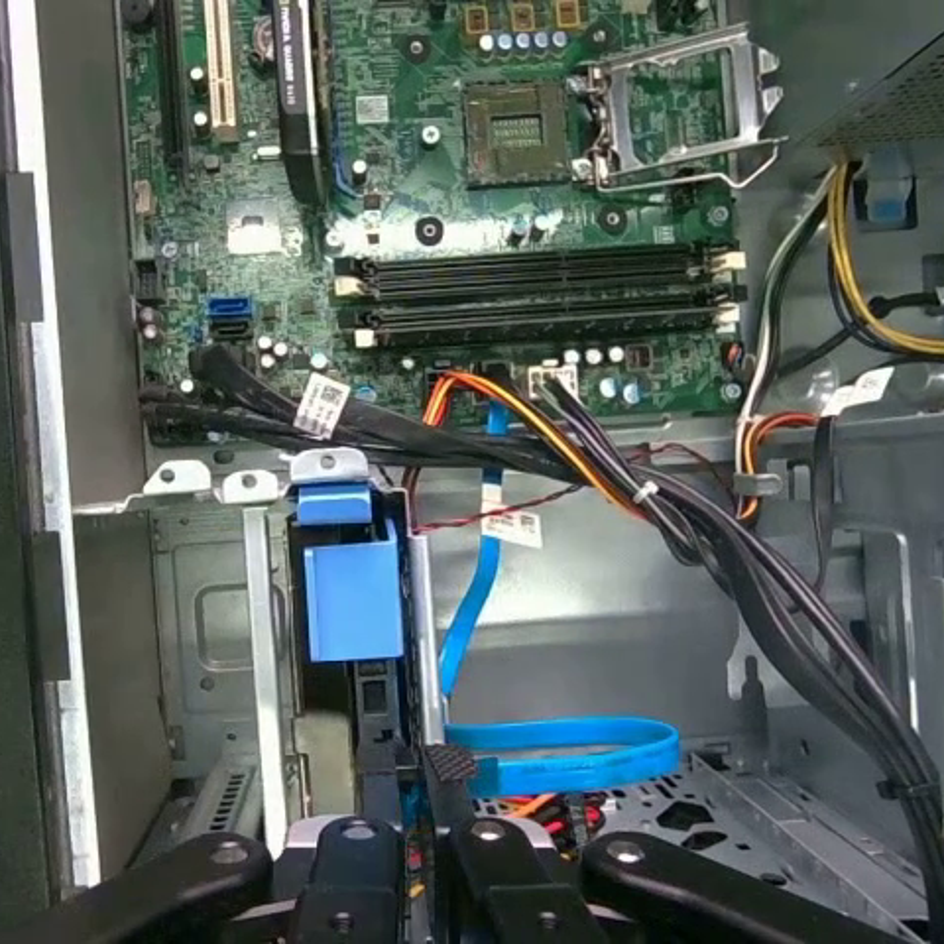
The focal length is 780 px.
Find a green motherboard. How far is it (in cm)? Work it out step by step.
Position in the image: (457, 128)
Opposite edges: (134, 208), (732, 208)
Size in the image = 732 − 134 = 598 px
Actual size ≈ 24.2 cm
Distance from the camera = focal length × actual size ÷ size in the image = 780 × 24.2 ÷ 598 = 31.6 cm
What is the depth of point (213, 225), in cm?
31.4
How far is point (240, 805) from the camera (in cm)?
28.4
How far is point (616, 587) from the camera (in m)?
0.335
